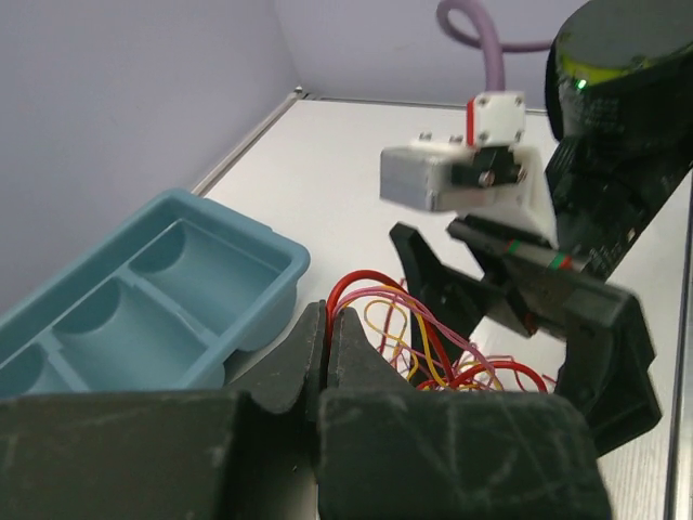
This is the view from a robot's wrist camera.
From where this photo was taken, how far away is pixel (664, 154)? Tell me briefly. Estimated at 20.4cm.
Quick one: pixel (350, 115) nearer the lens than pixel (677, 267)? no
Is pixel (475, 320) or is pixel (74, 35) the farther one from the camera? Answer in a sentence. That would be pixel (74, 35).
Compute the depth of pixel (186, 246) in camera coordinates. Answer in a sentence. The depth is 63.3cm.
Calculate the distance from pixel (350, 115) to pixel (515, 133). Tell me briefly. roughly 69.5cm
